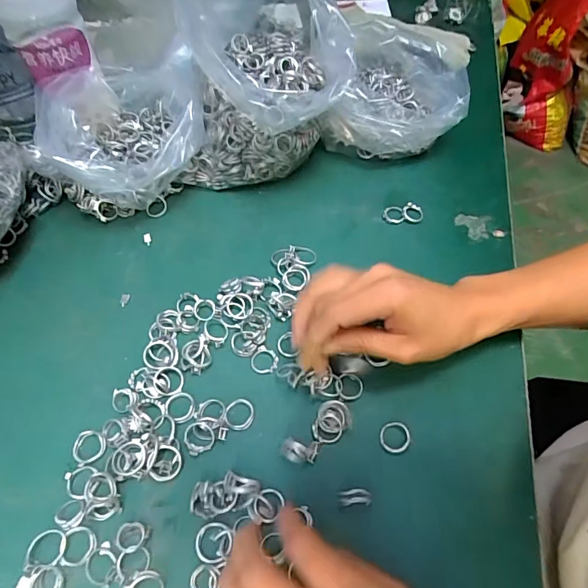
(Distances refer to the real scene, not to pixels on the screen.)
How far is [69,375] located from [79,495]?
0.307 ft

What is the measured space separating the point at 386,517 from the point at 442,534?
35 mm

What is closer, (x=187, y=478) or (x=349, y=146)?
(x=187, y=478)

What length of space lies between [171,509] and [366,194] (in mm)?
320

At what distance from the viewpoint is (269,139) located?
38.3 cm

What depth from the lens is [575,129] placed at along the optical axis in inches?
61.73

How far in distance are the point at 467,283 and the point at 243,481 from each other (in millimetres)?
204

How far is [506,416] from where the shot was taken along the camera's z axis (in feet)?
1.002

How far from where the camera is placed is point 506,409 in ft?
1.010

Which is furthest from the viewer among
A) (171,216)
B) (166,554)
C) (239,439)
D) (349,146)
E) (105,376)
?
(349,146)

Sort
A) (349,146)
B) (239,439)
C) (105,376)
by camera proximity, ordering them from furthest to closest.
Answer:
(349,146)
(105,376)
(239,439)

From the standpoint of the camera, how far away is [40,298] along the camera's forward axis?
0.375 m

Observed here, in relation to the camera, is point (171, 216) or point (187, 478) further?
point (171, 216)

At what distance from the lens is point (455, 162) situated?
45.3 centimetres

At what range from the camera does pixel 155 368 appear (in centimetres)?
32.9

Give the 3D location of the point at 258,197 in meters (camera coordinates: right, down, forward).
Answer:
(-0.034, -0.095, 0.426)

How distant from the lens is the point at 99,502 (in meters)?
0.273

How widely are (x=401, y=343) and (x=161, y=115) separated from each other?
0.324m

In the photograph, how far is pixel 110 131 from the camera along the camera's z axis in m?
0.431

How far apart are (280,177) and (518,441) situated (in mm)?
314

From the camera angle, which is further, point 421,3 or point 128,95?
point 421,3

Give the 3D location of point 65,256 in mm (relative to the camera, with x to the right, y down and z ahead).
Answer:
(-207, -34, 399)

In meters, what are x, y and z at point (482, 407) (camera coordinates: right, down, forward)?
(0.139, 0.083, 0.308)
